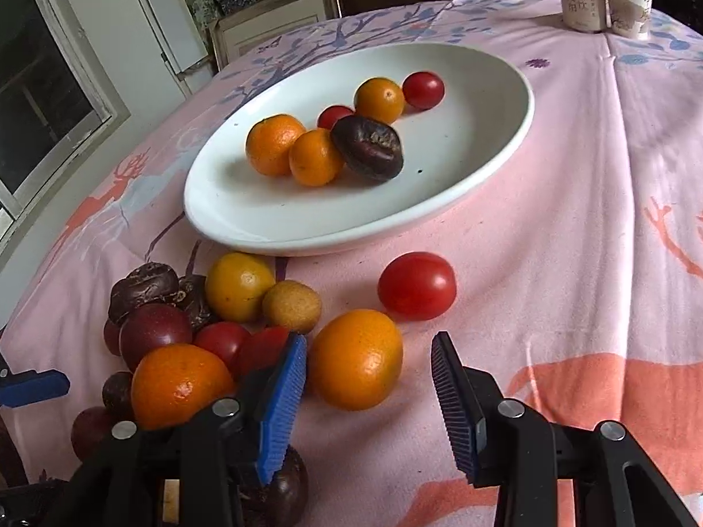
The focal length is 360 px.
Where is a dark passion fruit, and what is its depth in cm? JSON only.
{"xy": [368, 146], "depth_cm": 19.4}
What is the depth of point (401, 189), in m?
0.205
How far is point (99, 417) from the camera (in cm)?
11.9
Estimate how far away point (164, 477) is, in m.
0.060
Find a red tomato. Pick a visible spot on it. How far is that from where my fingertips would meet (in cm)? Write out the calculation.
Where the fingertips would meet: at (373, 349), depth: about 12.9 cm
Red tomato: at (417, 284), depth: about 14.0 cm
Ahead = object depth - fingertip depth = 14.0 - 12.9 = 1.1 cm
Right of the fingertips: about 1.7 cm
Down from the fingertips: about -2.4 cm
Straight-line distance = sqrt(ahead^2 + right^2 + down^2) = sqrt(1.1^2 + 1.7^2 + (-2.4)^2) = 3.1 cm
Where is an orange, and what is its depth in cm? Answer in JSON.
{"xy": [355, 366], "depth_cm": 11.3}
